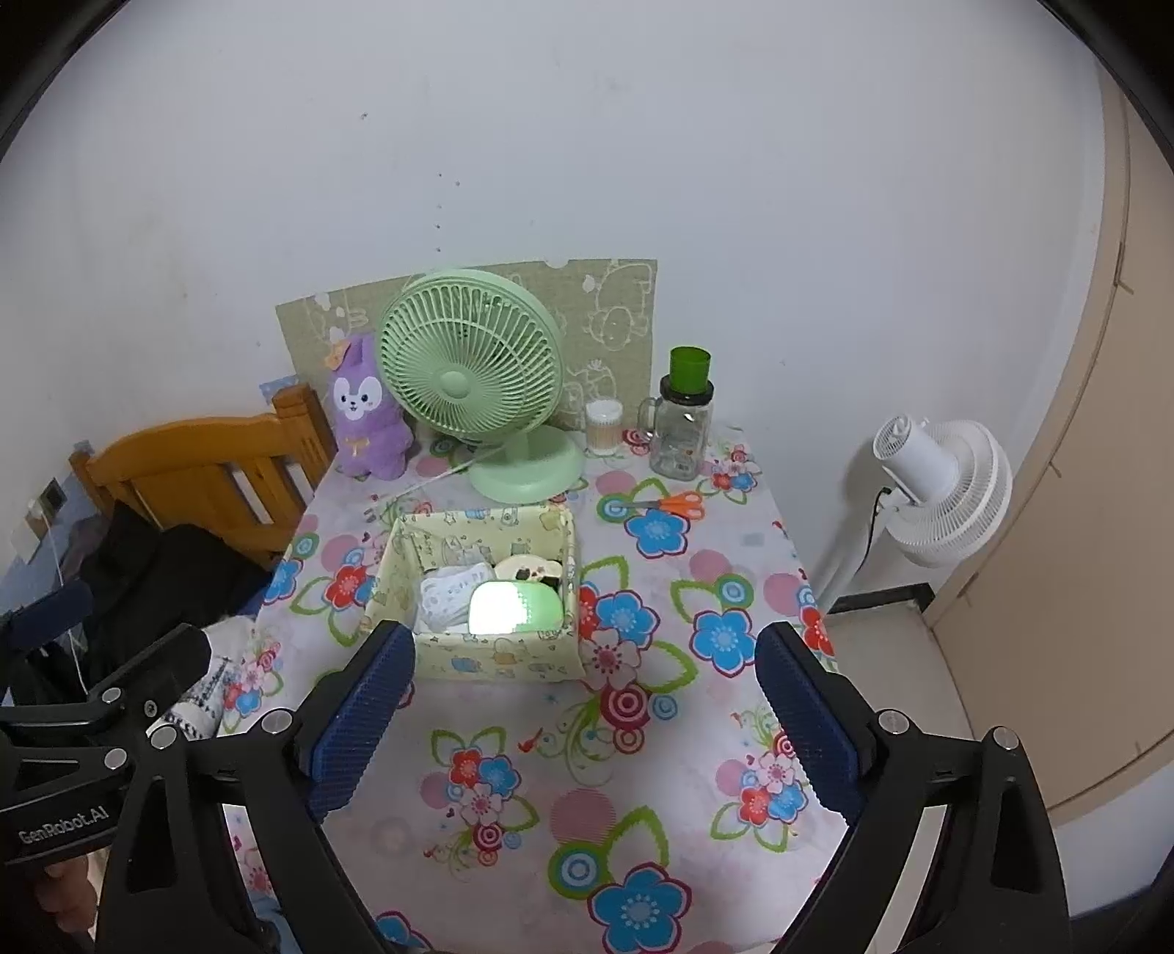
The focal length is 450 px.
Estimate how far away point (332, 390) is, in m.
0.610
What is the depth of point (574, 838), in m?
0.314
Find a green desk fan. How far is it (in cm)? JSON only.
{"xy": [474, 368], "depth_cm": 43.1}
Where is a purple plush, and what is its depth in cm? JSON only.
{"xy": [367, 412], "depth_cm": 60.3}
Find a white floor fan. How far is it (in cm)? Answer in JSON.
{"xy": [947, 492], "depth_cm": 59.4}
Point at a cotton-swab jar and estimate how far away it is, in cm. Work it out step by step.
Location: (604, 426)
Opposite edges: (603, 455), (605, 399)
Size in pixels = sqrt((605 - 603)^2 + (455 - 399)^2) = 56 px
True size ≈ 8.6 cm
Distance = focal length * true size / size in pixels = 450 * 8.6 / 56 = 69.1 cm
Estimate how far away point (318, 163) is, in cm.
41.1
